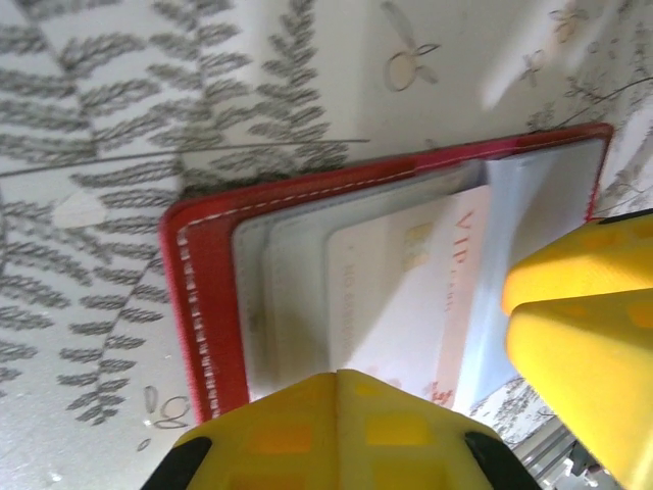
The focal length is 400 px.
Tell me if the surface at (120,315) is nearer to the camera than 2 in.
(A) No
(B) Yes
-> (A) No
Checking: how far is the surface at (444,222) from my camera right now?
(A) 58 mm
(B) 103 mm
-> (B) 103 mm
